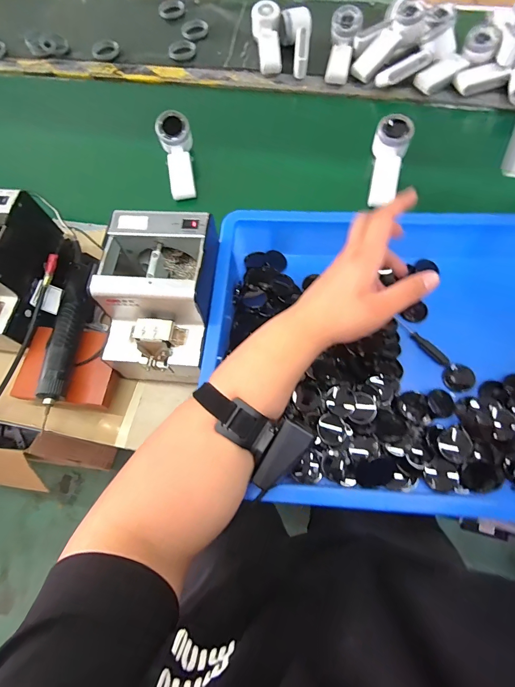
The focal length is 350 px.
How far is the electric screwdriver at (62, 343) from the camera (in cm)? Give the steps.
Edges: (86, 264), (40, 431)
True size across the view ≈ 23.1 cm
Size in the image = √((86 - 40)² + (431 - 264)²) = 173 px
Distance from the camera = focal length · true size / size in the image = 350 · 23.1 / 173 = 46.7 cm
